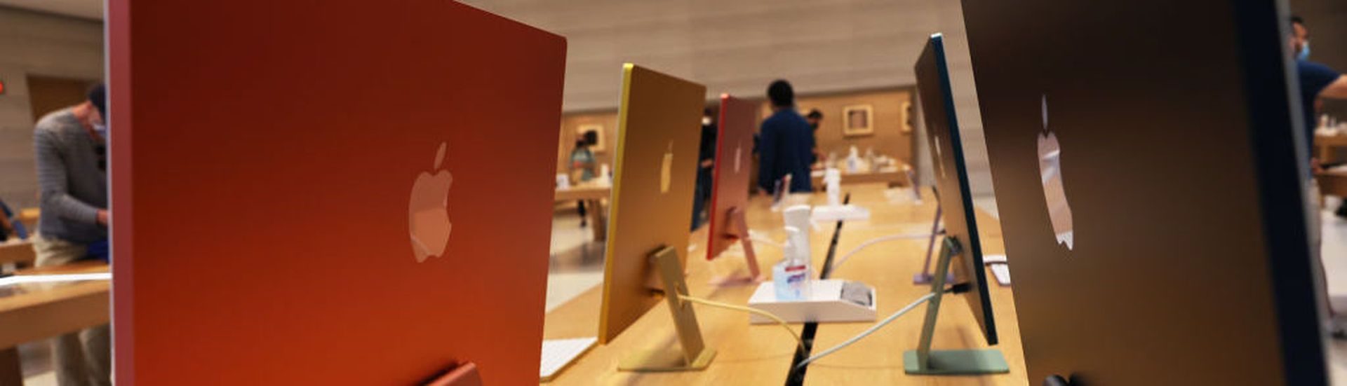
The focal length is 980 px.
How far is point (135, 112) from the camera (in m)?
0.622
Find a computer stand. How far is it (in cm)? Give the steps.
Position in the image: (948, 356)
Edges: (944, 238), (955, 374)
Size in pixels = sqrt((955 - 944)**2 + (374 - 238)**2) = 136 px
Real size ~ 20.3 cm
Depth = focal length * real size / size in pixels = 980 * 20.3 / 136 = 146.3 cm
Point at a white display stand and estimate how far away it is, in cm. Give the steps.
Position in the image: (812, 305)
Edges: (749, 302), (877, 302)
Size in pixels = 877 - 749 = 128 px
Real size ~ 23.3 cm
Depth = focal length * real size / size in pixels = 980 * 23.3 / 128 = 178.4 cm
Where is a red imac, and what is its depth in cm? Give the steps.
Position in the image: (733, 185)
Edges: (730, 283), (734, 97)
Size in pixels = sqrt((734 - 730)**2 + (283 - 97)**2) = 186 px
Real size ~ 42.8 cm
Depth = focal length * real size / size in pixels = 980 * 42.8 / 186 = 225.5 cm
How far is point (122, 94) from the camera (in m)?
0.619
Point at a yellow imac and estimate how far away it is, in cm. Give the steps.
Position in the image: (652, 217)
Edges: (649, 370), (655, 71)
Size in pixels = sqrt((655 - 649)**2 + (370 - 71)**2) = 299 px
Real size ~ 47.7 cm
Depth = focal length * real size / size in pixels = 980 * 47.7 / 299 = 156.3 cm
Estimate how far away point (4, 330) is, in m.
2.081
